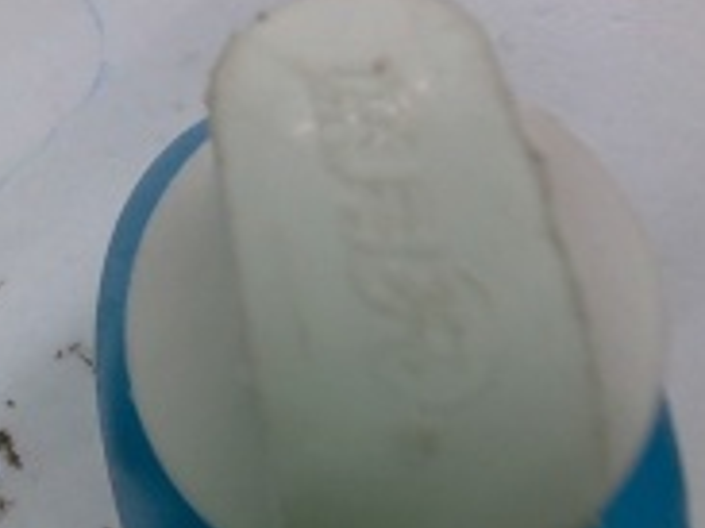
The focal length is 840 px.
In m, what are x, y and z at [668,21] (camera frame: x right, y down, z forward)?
(0.100, -0.077, 0.276)

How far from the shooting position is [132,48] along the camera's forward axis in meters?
0.272

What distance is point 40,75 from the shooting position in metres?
0.268

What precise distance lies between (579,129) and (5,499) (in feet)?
0.662

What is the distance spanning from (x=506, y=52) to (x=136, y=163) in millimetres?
122

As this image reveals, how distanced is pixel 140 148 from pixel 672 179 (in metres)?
0.163

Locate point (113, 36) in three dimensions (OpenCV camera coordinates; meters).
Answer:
(-0.078, -0.074, 0.273)

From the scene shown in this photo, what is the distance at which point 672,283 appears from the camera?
0.816 ft

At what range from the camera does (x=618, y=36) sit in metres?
0.274

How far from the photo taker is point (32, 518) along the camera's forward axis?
0.225 metres

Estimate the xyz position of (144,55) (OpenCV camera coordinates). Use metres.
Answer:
(-0.067, -0.067, 0.271)

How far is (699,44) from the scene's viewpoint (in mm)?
274

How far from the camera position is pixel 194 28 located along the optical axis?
0.898 feet

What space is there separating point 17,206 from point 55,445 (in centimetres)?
7.5

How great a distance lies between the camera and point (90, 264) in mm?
248

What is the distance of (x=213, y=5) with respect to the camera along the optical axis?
277 millimetres
